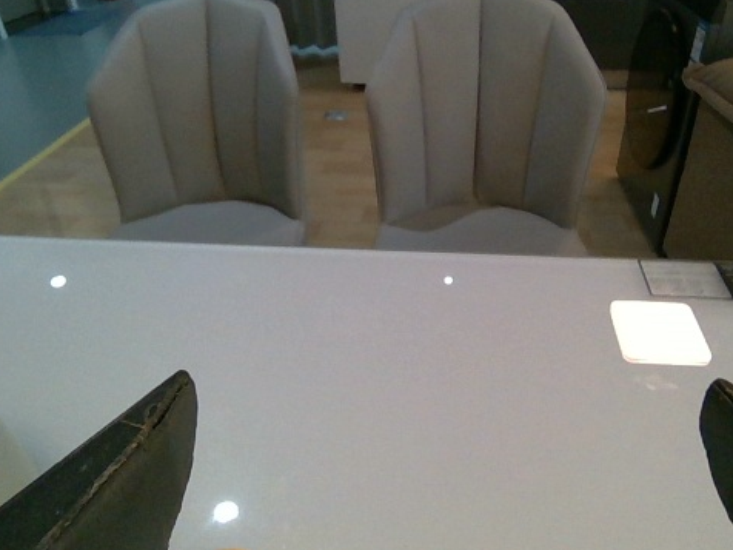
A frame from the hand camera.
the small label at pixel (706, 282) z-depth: 70.8 centimeters
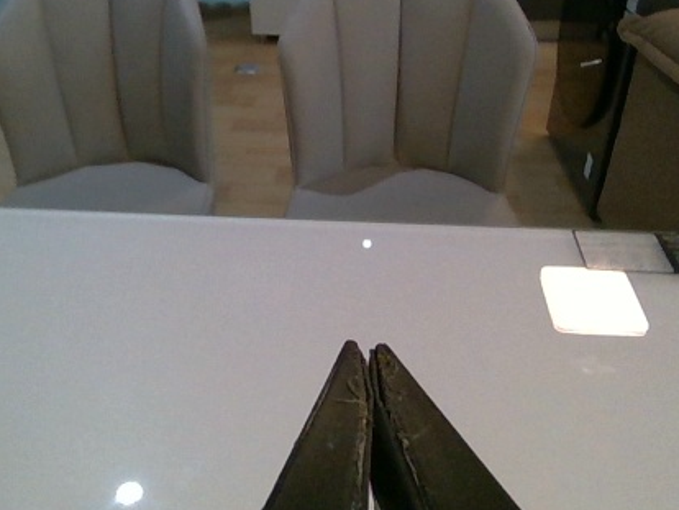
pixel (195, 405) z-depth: 55.1 centimeters
